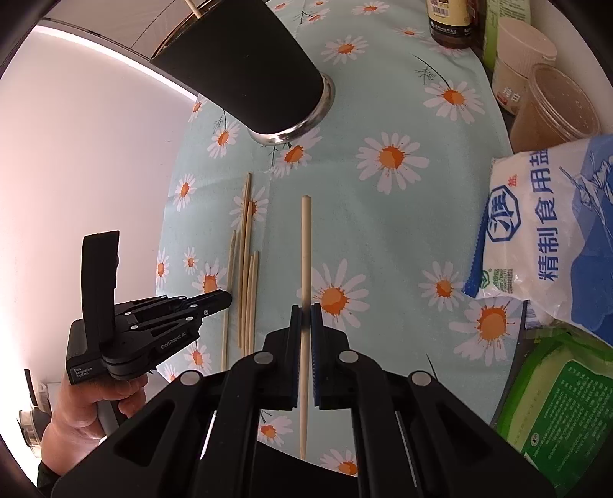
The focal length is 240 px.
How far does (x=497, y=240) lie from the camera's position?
118mm

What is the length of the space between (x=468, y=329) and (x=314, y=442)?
184 mm

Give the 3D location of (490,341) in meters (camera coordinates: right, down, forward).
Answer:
(0.143, 0.067, 0.129)

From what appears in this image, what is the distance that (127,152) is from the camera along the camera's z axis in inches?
40.41

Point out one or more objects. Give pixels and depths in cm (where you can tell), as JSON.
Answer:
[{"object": "green packet", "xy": [559, 406]}, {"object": "loose chopsticks", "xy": [247, 268], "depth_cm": 24.0}, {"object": "salt bag", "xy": [543, 229]}]

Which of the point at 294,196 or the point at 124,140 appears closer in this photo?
the point at 294,196

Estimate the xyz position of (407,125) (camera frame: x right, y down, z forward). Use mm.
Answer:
(93, -117, 175)

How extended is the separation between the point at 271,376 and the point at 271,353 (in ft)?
0.04

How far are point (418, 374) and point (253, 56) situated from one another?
0.22 m

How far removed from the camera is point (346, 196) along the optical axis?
7.78 inches

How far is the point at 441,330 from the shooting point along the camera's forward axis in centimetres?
15.1

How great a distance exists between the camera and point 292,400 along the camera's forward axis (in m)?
0.07

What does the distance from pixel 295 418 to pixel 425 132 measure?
0.982 ft

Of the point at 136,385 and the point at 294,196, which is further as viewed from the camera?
the point at 294,196

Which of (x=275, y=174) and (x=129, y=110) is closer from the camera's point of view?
(x=275, y=174)

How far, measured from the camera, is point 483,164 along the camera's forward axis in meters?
0.14

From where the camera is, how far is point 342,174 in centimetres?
20.1

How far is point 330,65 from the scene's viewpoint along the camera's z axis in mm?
220
